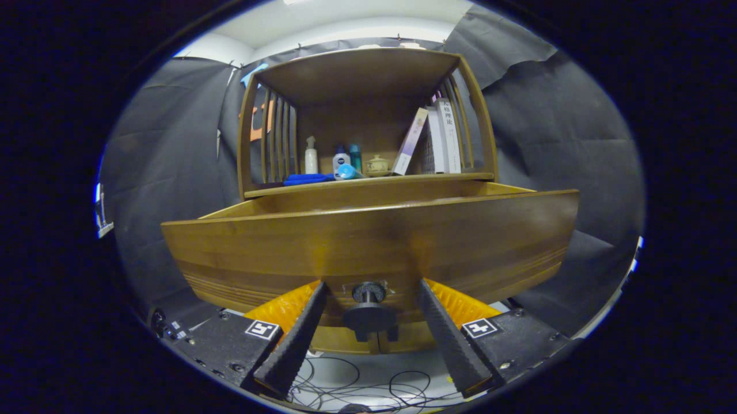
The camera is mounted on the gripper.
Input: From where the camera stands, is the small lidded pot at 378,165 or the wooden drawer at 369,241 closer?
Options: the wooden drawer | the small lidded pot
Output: the wooden drawer
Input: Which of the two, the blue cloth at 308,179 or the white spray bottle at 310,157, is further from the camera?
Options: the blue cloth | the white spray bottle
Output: the white spray bottle
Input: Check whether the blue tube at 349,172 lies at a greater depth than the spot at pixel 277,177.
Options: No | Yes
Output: No
